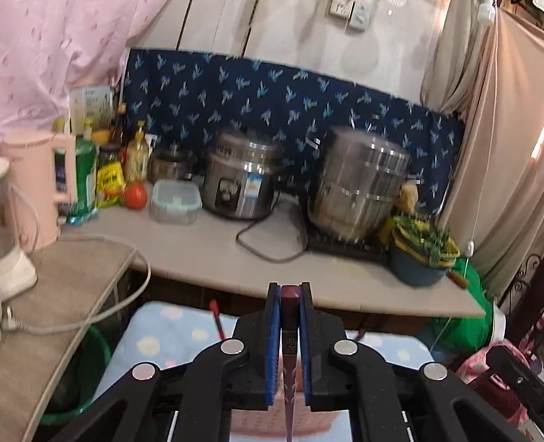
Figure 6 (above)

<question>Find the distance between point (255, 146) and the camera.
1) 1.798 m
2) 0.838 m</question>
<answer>2</answer>
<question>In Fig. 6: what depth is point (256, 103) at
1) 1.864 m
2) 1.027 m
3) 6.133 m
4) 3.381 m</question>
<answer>2</answer>
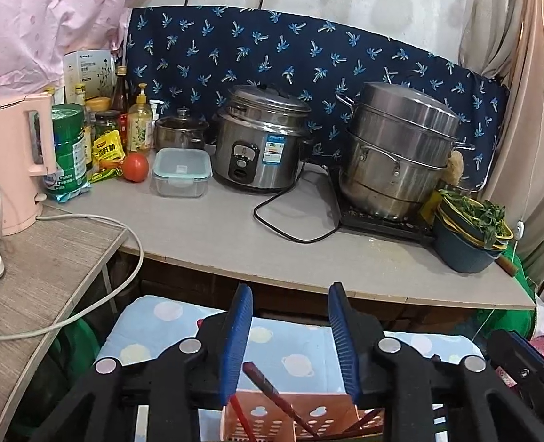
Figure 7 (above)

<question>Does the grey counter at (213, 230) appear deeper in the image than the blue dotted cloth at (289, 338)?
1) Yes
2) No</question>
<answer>1</answer>
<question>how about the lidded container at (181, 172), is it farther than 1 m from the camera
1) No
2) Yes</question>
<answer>1</answer>
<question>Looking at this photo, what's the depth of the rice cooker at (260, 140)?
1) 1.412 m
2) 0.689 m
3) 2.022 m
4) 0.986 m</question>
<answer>2</answer>
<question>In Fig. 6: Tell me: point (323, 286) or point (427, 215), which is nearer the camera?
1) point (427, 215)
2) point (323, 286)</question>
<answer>2</answer>
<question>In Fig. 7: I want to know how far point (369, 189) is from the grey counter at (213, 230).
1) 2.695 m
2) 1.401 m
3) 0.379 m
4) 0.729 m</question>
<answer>3</answer>
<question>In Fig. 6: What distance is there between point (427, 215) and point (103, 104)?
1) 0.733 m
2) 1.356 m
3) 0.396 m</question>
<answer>2</answer>
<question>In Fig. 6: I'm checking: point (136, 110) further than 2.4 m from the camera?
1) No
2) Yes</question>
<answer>1</answer>
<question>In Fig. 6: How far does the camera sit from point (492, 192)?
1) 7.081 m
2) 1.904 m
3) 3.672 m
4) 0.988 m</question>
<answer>4</answer>
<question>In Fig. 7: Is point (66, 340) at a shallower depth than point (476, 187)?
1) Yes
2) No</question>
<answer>1</answer>
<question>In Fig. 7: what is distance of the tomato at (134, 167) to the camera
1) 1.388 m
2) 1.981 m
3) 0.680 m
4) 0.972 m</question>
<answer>3</answer>
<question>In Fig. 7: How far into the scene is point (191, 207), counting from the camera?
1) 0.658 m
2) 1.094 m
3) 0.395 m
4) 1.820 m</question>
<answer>1</answer>
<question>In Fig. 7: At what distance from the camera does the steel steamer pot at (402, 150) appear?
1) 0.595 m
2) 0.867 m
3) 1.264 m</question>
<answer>1</answer>
